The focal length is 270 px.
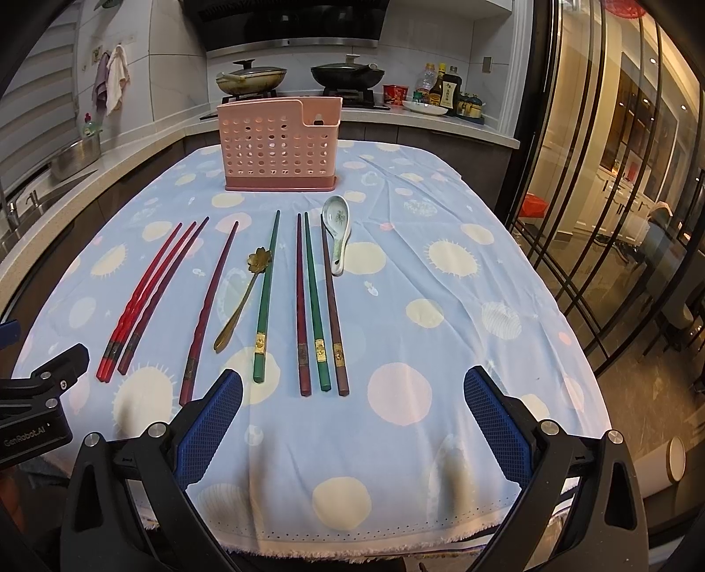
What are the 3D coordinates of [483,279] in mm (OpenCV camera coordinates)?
(142, -18, 277)

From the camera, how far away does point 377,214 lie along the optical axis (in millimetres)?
352

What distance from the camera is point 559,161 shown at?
2.643 ft

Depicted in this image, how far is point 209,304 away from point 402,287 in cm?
17.9

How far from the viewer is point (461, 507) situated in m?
0.120

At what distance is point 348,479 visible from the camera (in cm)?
13.5

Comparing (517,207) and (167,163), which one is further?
(517,207)

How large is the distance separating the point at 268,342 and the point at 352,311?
0.074 meters

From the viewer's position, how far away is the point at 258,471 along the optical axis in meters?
0.132

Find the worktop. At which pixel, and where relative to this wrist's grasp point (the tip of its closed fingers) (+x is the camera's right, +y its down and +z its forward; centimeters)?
[441,273], offset (9.0, -6.0, 14.8)

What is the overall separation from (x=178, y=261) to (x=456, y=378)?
0.302m

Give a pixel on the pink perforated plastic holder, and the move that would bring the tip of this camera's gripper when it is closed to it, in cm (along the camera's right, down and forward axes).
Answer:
(282, 145), offset (-10.5, -25.5, 21.6)

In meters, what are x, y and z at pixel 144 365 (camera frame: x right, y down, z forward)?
(-0.171, 0.057, 0.170)

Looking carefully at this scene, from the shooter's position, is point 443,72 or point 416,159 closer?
point 416,159

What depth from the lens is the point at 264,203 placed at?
36.1cm

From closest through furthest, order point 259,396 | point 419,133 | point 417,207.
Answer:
1. point 259,396
2. point 417,207
3. point 419,133

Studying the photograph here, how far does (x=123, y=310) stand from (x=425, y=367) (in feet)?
0.955

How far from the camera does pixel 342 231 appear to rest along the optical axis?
1.021 ft

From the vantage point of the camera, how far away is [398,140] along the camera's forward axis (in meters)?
0.878
